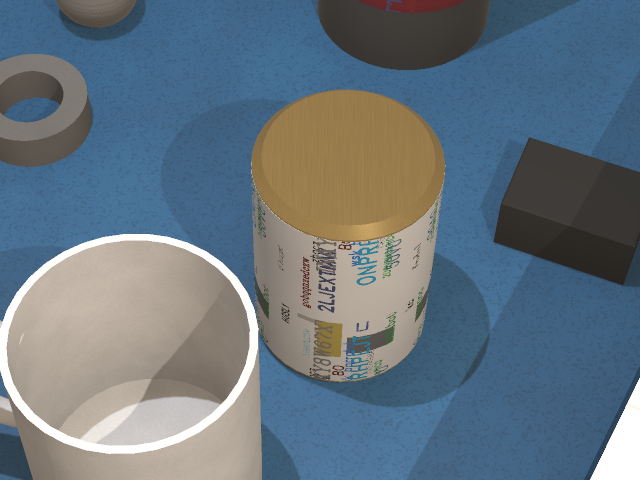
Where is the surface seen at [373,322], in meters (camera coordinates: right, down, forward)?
(0.021, 0.033, 0.592)

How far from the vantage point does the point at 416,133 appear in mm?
569

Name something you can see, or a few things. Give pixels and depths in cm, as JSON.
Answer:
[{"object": "box", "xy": [572, 211], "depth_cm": 64.8}]

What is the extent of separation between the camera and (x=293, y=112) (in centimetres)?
57.4

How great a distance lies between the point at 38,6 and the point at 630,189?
31.4 cm

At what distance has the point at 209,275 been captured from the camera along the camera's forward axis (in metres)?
0.547

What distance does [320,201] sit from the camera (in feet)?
1.800

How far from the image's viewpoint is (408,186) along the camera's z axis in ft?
1.816

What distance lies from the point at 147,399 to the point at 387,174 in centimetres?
14.7

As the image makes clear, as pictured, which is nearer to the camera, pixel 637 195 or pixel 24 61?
pixel 637 195

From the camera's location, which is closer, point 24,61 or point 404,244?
point 404,244

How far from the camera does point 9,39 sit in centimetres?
74.4

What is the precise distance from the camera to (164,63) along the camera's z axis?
736mm

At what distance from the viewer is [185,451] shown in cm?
50.3

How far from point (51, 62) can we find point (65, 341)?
18.5cm

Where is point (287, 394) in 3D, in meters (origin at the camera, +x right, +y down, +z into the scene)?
(-0.014, 0.065, 0.627)

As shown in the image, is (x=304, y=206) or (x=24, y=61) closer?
(x=304, y=206)

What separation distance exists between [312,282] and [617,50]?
259 millimetres
